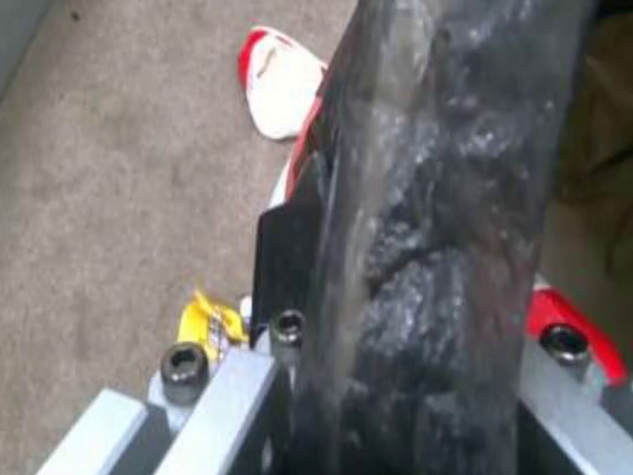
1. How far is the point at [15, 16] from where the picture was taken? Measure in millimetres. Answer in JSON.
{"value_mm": 617}
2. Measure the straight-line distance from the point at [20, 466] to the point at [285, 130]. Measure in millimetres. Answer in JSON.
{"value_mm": 381}
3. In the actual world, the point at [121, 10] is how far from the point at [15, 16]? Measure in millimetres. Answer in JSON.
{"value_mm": 150}
